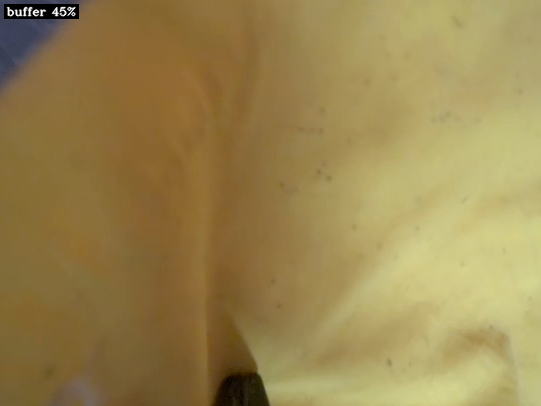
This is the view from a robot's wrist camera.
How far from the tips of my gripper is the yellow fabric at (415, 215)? 6.7cm
